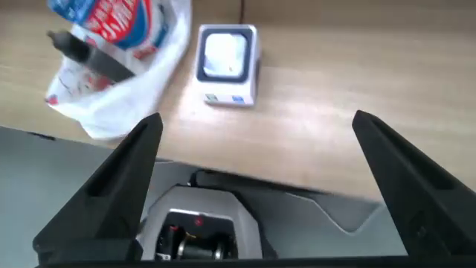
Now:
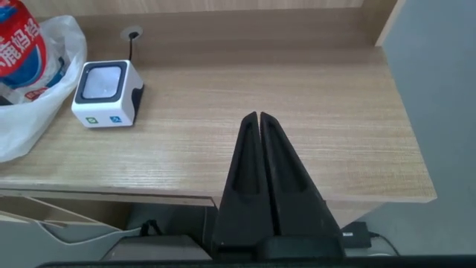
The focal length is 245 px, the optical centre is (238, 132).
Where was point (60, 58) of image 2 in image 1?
[161, 6]
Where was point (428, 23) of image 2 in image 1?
out of view
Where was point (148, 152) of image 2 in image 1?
[273, 140]
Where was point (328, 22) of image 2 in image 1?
out of view
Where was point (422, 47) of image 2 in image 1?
out of view
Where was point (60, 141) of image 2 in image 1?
[178, 115]
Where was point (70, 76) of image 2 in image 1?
[179, 35]
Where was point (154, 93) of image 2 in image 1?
[272, 62]
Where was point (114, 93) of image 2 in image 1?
[241, 74]
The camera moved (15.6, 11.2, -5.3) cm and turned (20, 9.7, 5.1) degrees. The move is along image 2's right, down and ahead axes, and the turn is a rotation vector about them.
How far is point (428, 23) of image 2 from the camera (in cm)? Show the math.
Same point in image 1: out of view, so can't triangulate
Depth by eye ≈ 166.8 cm
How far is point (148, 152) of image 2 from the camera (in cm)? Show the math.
Same point in image 1: (273, 140)
Lens distortion: small
Corrected for the turn = (273, 140) rotated by (-20, -9.7, -5.1) degrees = (237, 228)
Disparity in x = 237 - 148 = 89 px
Pixels from centre = 237 - 238 = -1 px
Depth = (focal length · move right - pixels from centre · move ahead) / disparity = (245 · 15.6 - (-1) · (-5.3)) / 89 = (3822 - 5.3) / 89 = 3816.7 / 89 = 42.9 cm
